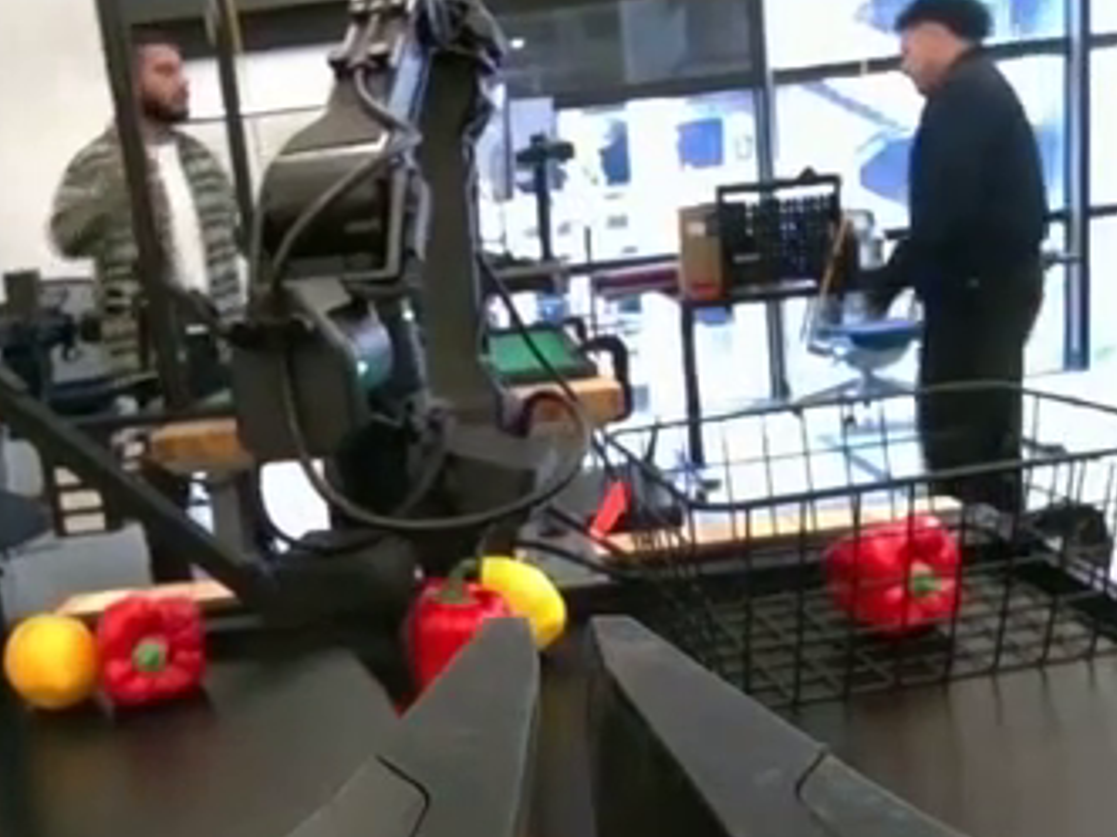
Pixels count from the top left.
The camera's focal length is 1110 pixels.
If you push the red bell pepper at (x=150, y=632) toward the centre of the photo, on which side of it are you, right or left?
Left.
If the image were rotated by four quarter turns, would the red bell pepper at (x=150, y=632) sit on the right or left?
Left.
